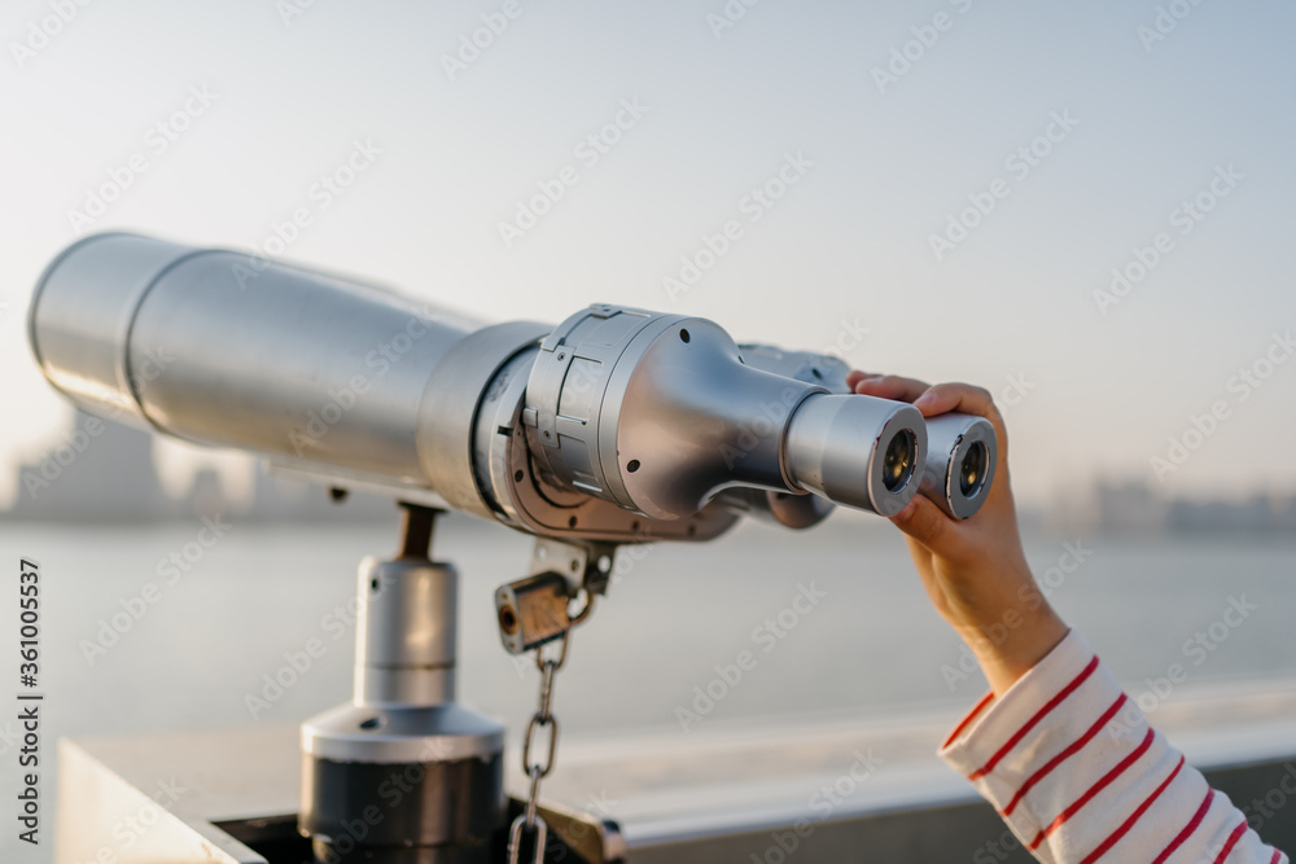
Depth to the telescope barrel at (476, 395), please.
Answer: 97 centimetres
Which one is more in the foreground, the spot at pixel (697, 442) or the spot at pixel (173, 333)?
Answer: the spot at pixel (697, 442)
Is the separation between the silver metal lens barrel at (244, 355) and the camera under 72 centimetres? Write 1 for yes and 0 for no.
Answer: 0
